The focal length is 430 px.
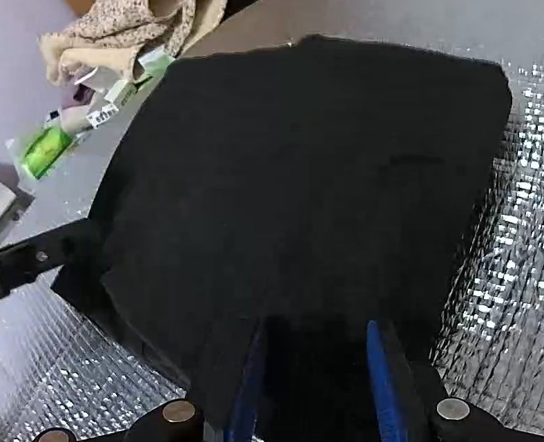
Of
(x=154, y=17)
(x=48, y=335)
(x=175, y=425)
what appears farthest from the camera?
(x=154, y=17)

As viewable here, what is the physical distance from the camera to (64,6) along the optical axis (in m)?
1.336

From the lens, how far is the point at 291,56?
0.619 ft

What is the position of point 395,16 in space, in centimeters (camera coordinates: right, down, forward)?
(9.6, -16.6, 30.6)

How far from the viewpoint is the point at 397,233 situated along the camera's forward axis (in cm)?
12.7

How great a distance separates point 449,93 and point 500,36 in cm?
13.5

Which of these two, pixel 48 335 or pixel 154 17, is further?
pixel 154 17

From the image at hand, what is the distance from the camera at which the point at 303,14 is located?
0.400 metres

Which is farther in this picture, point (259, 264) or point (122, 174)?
point (122, 174)

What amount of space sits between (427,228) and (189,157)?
11.1 cm

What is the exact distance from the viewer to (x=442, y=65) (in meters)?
0.154

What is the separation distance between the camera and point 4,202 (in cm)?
96.4

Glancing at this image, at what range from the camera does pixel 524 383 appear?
0.353ft

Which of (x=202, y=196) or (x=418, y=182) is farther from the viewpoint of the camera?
(x=202, y=196)

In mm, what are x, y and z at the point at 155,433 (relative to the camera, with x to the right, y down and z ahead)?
(-23, 40, 72)

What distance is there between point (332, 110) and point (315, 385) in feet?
0.328

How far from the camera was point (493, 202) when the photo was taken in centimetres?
15.5

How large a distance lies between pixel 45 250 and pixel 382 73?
0.605 feet

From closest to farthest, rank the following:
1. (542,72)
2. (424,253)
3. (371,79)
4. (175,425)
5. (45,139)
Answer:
(175,425) → (424,253) → (371,79) → (542,72) → (45,139)

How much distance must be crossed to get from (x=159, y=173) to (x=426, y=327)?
140mm

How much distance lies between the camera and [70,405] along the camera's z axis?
19.5 cm

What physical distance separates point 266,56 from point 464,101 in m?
0.100

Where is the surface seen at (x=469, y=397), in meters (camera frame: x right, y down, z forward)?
(0.060, 0.055, 0.114)
